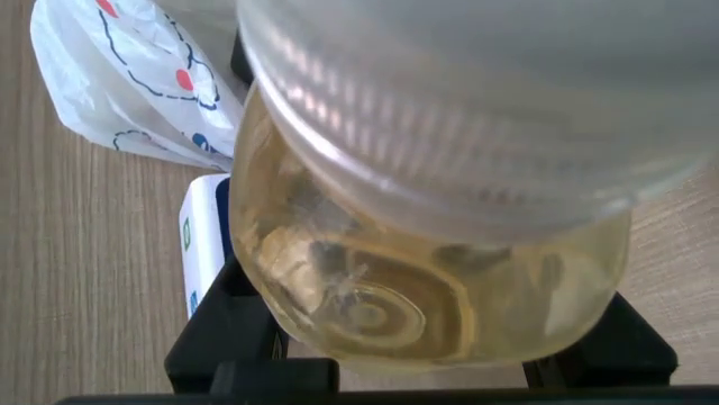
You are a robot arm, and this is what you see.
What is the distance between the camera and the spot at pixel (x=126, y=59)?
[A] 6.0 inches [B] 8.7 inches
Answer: B
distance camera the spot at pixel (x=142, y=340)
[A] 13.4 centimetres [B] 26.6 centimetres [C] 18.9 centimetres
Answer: C
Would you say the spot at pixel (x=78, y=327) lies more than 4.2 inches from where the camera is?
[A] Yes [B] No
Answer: A
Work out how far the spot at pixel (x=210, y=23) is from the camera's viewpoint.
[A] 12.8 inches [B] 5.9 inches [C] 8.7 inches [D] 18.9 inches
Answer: A
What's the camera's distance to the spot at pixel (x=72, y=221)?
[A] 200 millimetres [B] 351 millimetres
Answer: A
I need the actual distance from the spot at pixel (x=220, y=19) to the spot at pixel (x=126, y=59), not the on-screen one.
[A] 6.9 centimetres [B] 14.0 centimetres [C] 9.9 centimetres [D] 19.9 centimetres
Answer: B
